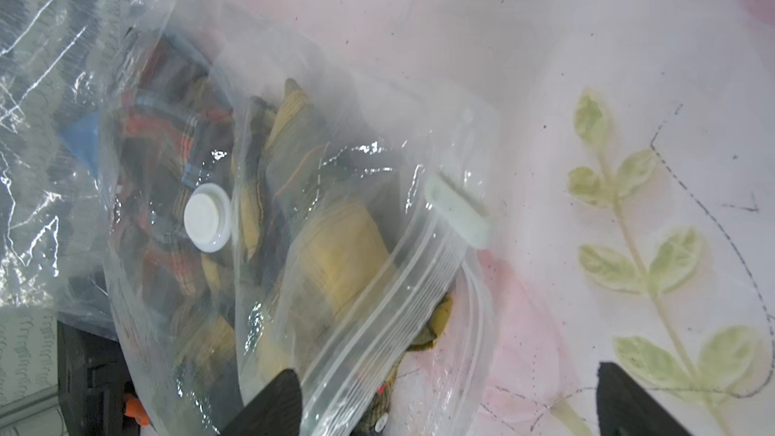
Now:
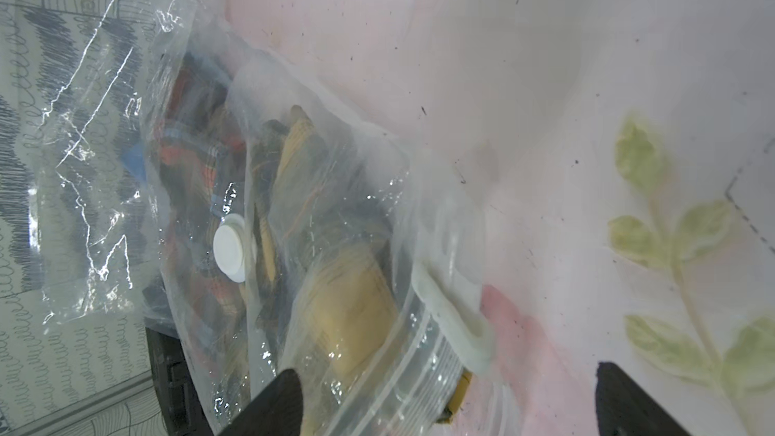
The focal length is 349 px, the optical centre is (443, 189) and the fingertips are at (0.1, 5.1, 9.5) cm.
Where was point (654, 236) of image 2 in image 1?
[601, 180]
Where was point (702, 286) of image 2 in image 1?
[634, 216]
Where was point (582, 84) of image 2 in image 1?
[550, 65]
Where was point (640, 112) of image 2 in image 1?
[592, 87]
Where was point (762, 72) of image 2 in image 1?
[673, 59]
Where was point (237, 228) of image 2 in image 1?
[213, 197]
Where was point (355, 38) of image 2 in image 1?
[352, 24]
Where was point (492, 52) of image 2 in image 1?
[478, 39]
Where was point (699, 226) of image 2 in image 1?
[633, 170]
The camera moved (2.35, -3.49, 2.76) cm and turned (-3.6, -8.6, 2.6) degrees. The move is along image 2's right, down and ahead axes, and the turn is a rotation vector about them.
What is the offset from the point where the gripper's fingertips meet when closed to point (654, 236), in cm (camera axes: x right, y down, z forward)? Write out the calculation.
Match in image 1: (601, 180)
Lens distortion: small
Without the rotation = (601, 180) rotated by (3.6, 8.6, -2.6) degrees = (669, 147)
Disparity in y = 147 - 236 = -89 px
Pixels from centre = 147 - 189 = -42 px
Depth = (focal length * move down - pixels from centre * move ahead) / disparity = (349 * (-3.49) - (-42) * 2.76) / (-89) = (-1218.01 - (-115.92)) / (-89) = -1102.09 / (-89) = 12.4 cm
Right of the camera = (x - centre x) * depth / focal length = (654 - 443) * 12.4 / 349 = 7.5 cm
Down from the camera = (y - centre y) * depth / focal length = (236 - 189) * 12.4 / 349 = 1.7 cm
Offset = (right, down, depth) - fingertips = (7.5, 1.7, 12.4) - (0.1, 5.1, 9.5) = (7.4, -3.4, 2.9) cm
Between the fingers? no
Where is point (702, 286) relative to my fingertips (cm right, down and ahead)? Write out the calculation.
Match in image 1: (634, 216)
Lens distortion: small
Without the rotation = (634, 216) rotated by (3.6, 8.6, -2.6) degrees = (709, 185)
Disparity in y = 185 - 286 = -101 px
Pixels from centre = 185 - 189 = -4 px
Depth = (focal length * move down - pixels from centre * move ahead) / disparity = (349 * (-3.49) - (-4) * 2.76) / (-101) = (-1218.01 - (-11.04)) / (-101) = -1206.97 / (-101) = 12.0 cm
Right of the camera: about 8.9 cm
Down from the camera: about 3.1 cm
Offset = (right, down, depth) - fingertips = (8.9, 3.1, 12.0) - (0.1, 5.1, 9.5) = (8.8, -2.0, 2.5) cm
Between the fingers? no
